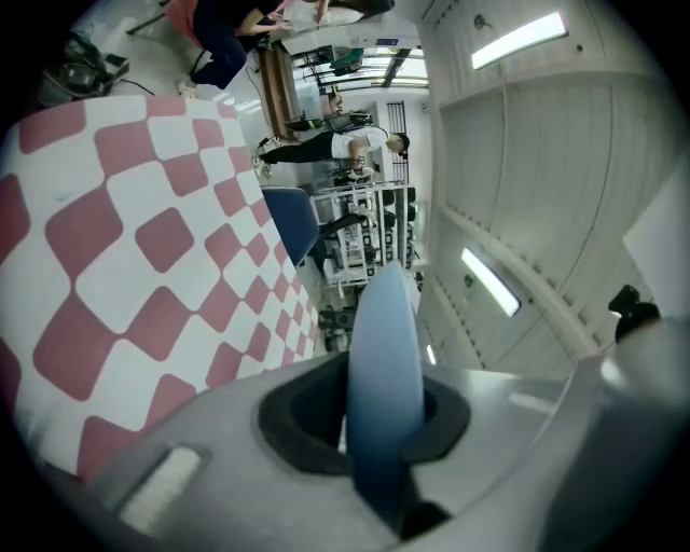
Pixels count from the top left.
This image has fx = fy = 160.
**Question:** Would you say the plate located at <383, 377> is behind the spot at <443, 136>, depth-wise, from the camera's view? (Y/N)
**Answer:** N

